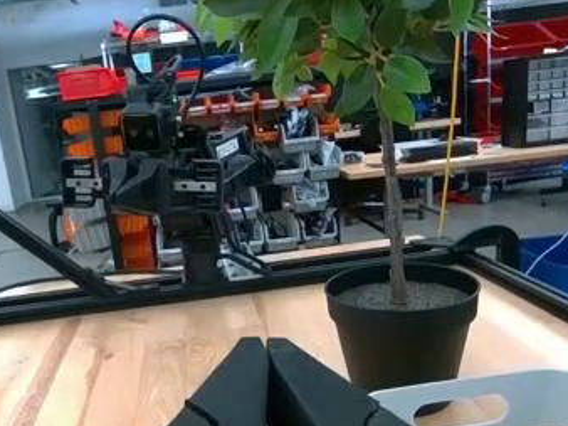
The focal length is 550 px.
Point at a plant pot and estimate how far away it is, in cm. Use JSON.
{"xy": [400, 344], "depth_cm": 41.3}
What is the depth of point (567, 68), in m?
2.12
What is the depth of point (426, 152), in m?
2.33
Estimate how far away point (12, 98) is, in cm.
473.8
